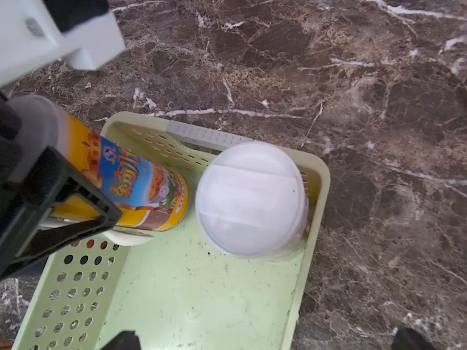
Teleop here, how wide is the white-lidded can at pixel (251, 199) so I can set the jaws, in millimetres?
66 millimetres
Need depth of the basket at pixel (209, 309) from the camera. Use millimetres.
266 millimetres
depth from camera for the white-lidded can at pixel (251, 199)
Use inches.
6.0 inches
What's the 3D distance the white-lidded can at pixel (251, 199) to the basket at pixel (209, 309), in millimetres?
160 millimetres
